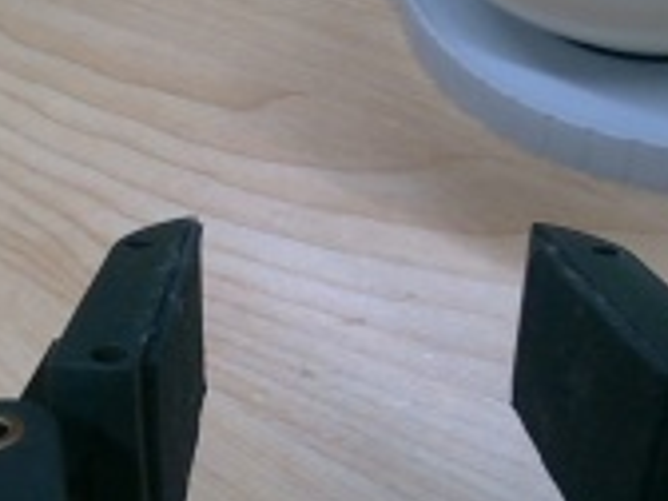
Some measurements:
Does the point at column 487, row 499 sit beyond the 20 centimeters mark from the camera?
no
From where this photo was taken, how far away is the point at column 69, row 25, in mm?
Roughly 272 millimeters.
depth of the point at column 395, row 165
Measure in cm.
Estimated at 21.9 centimeters.
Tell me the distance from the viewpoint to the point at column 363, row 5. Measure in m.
The depth is 0.257 meters.
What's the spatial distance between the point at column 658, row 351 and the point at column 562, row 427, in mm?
Best guess: 19 millimeters.
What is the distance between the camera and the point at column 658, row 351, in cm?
Roughly 7.6 centimeters from the viewpoint.
